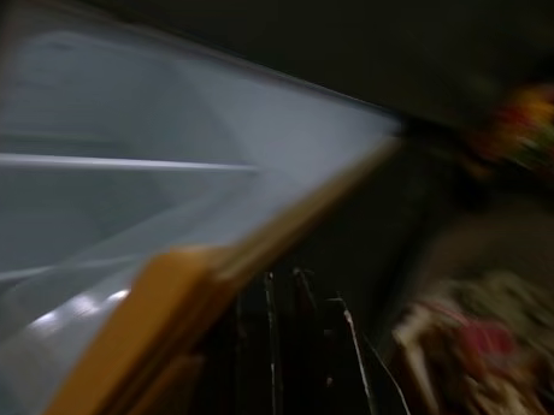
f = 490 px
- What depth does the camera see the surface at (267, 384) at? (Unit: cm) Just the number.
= 8.3
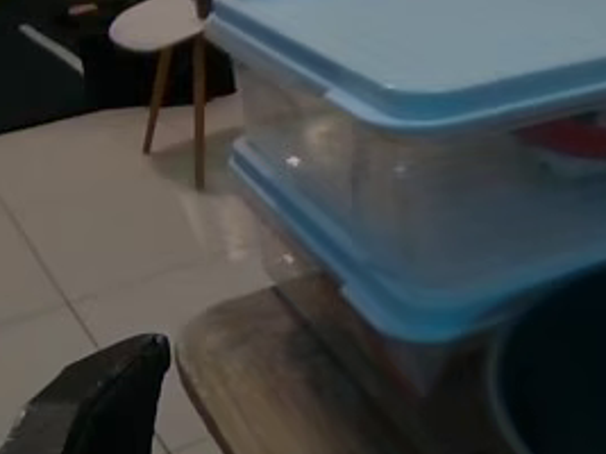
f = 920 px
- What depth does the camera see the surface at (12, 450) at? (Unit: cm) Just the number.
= 8.1
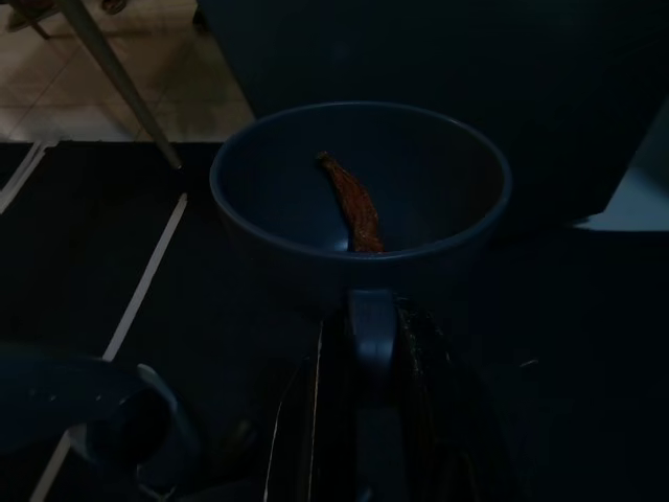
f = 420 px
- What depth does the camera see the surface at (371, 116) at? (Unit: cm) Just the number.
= 16.9
